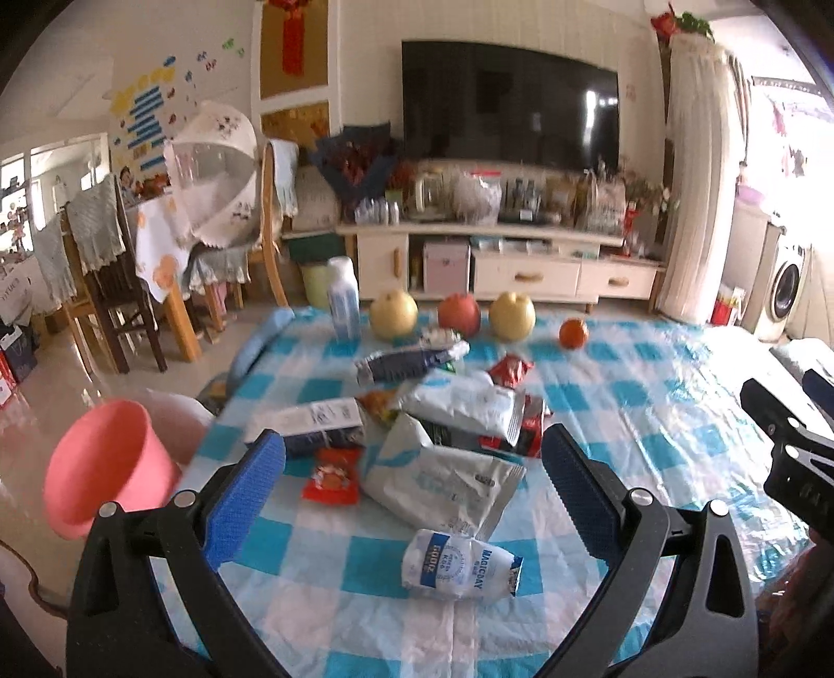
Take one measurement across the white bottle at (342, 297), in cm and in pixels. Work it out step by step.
Actual span ~ 13.9 cm
Edges: (341, 256), (345, 340)
Apparent span = sqrt((345 - 341)**2 + (340 - 256)**2) = 84 px
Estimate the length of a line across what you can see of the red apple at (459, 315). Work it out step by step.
Actual span ~ 7.0 cm
Edges: (438, 315), (480, 315)
Apparent span = 480 - 438 = 42 px
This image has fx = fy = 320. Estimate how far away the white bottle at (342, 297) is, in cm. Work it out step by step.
Distance from the camera = focal length * actual span / apparent span = 320 * 13.9 / 84 = 53.0 cm
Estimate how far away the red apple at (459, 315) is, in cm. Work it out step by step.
Distance from the camera = focal length * actual span / apparent span = 320 * 7.0 / 42 = 53.3 cm
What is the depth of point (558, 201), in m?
1.47
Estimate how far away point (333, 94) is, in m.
1.29
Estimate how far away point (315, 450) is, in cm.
32.1
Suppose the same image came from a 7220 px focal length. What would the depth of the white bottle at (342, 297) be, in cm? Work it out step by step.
Distance from the camera = focal length * actual span / apparent span = 7220 * 13.9 / 84 = 1194.7 cm
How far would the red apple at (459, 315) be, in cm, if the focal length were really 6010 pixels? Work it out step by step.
Distance from the camera = focal length * actual span / apparent span = 6010 * 7.0 / 42 = 1001.7 cm
